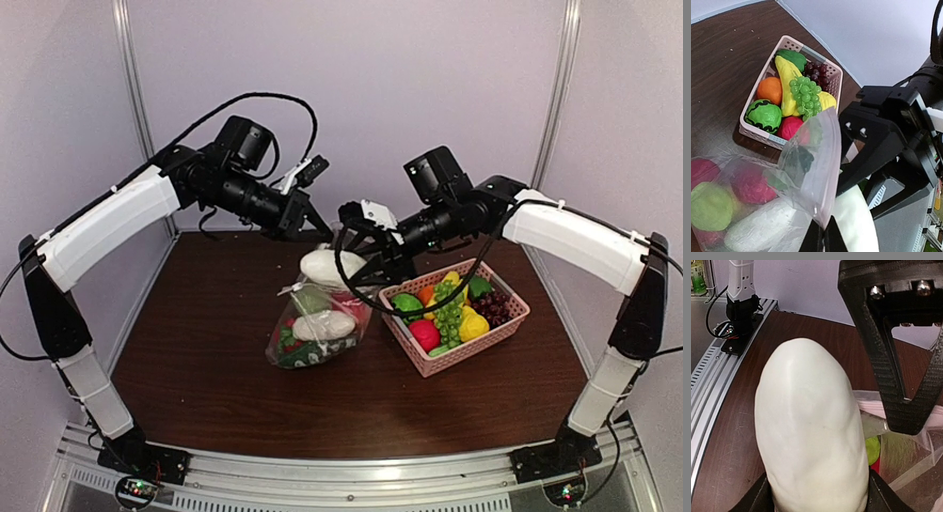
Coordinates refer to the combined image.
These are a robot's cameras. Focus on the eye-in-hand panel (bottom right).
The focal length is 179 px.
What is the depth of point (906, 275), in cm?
5.6
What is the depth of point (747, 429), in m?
0.36
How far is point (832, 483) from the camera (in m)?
0.07
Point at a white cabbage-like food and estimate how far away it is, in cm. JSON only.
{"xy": [810, 428], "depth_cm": 6.7}
